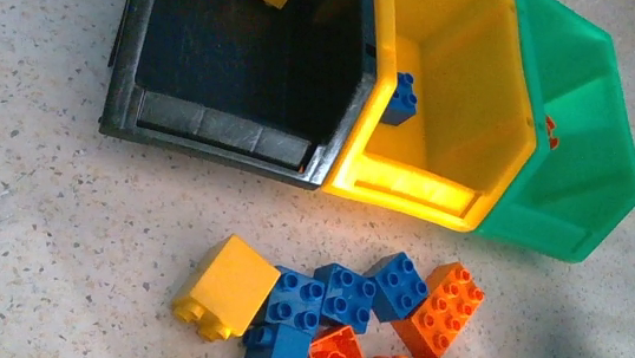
**Question:** For grasp planning: is the width of the yellow lego at pixel <227, 290> less than 2 cm? Return JSON.
**Answer:** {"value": false}

**Question:** Is the yellow lego at pixel <227, 290> to the left or right of the yellow bin at pixel <486, 134> in the image? Return JSON.
**Answer:** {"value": "left"}

**Question:** Down or up in the picture: which way must the yellow bin at pixel <486, 134> go to end up at the yellow lego at pixel <227, 290>? Return JSON.
**Answer:** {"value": "down"}

